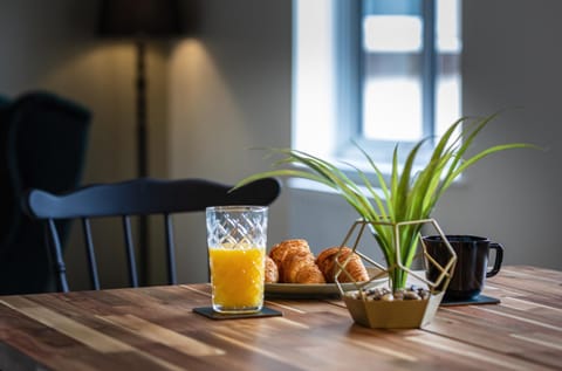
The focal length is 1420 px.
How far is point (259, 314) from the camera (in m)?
1.73
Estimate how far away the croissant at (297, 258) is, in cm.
190.5
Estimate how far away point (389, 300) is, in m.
1.65
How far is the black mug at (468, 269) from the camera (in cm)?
182.4
